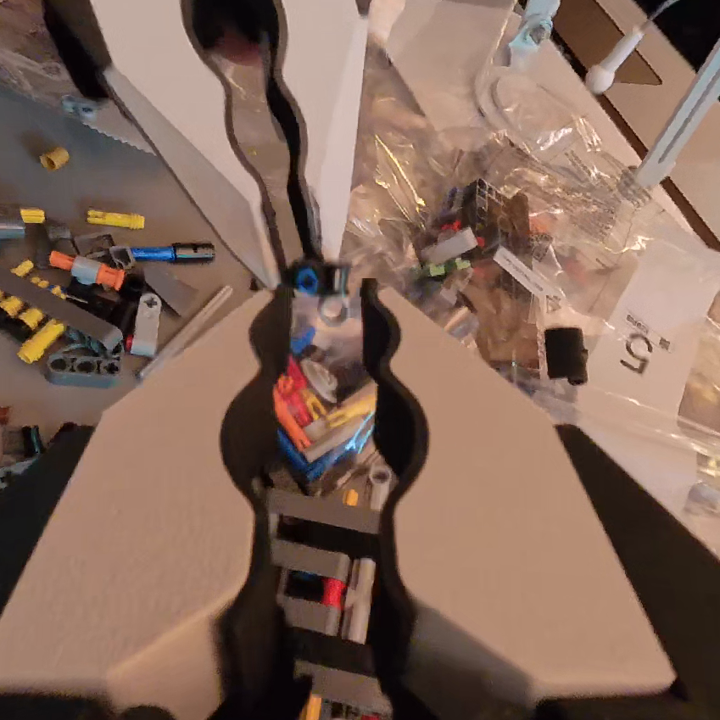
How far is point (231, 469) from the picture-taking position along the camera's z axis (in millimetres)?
90

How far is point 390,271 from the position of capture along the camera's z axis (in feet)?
0.928

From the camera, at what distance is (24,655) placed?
0.064 metres

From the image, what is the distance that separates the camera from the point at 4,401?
0.208m

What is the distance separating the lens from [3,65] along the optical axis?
260mm

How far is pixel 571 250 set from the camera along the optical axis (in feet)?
0.989

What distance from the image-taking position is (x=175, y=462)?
8.6 cm

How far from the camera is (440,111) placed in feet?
1.291
